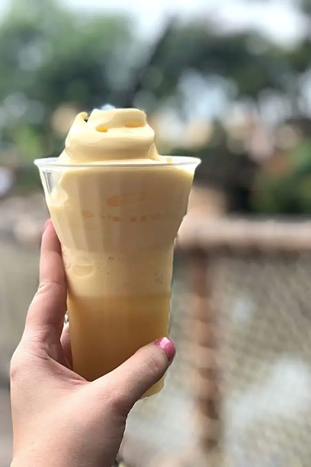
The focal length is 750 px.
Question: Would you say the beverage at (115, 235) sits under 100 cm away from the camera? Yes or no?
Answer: Yes

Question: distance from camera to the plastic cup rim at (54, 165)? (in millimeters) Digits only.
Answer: 428

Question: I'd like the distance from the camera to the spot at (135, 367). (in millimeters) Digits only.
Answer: 415

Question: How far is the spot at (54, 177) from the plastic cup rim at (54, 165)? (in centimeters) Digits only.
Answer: 1.1

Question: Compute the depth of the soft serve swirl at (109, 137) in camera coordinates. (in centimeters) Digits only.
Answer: 43.1

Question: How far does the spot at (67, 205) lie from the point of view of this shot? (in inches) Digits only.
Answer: 17.1

